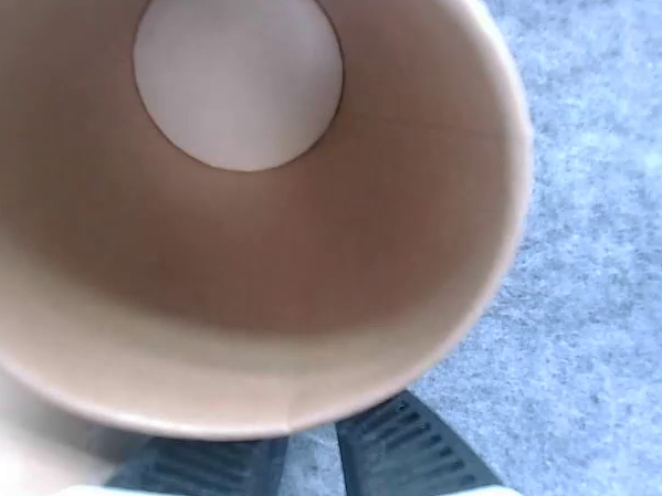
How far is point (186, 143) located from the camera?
0.439ft

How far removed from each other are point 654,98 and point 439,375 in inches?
3.96

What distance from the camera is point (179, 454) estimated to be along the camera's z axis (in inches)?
3.36

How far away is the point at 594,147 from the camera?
0.460 feet

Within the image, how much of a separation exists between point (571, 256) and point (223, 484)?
0.347 feet

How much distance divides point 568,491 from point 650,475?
22 millimetres

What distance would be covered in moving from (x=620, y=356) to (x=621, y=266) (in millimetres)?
24

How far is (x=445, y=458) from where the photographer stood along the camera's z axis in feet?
0.283

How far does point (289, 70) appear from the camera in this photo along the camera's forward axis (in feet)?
0.429

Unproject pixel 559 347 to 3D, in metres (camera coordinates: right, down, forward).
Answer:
(0.061, 0.027, 0.132)

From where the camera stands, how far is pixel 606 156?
139 mm

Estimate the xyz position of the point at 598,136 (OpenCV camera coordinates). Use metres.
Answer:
(0.076, -0.032, 0.141)

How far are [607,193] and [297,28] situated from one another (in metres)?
0.095

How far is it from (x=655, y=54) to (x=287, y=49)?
108 millimetres

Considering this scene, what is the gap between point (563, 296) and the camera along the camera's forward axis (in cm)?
13.4

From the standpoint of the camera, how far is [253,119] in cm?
13.4

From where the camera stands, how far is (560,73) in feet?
0.477

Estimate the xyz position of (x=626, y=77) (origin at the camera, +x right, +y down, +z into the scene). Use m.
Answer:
(0.086, -0.050, 0.143)
